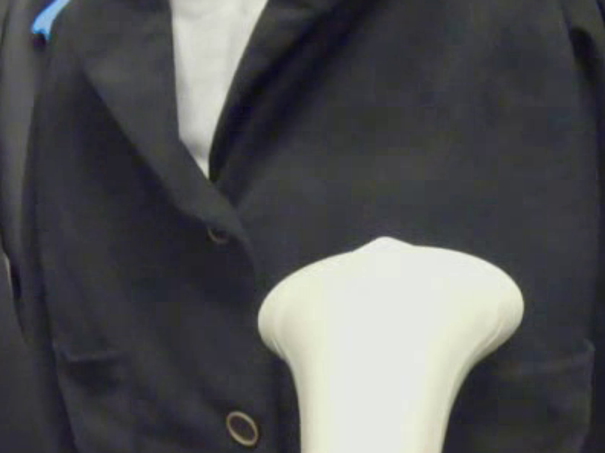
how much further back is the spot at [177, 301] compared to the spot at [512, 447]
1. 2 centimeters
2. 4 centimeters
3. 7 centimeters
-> 3
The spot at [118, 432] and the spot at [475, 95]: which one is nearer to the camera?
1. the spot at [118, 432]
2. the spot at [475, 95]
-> 2
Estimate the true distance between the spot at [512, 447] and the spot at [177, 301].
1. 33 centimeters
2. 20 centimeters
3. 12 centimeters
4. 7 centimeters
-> 2
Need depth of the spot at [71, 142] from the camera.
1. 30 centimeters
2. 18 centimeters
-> 1
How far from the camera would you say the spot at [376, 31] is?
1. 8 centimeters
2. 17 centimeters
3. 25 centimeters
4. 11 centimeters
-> 3
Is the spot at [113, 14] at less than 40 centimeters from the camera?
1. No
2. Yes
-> 2
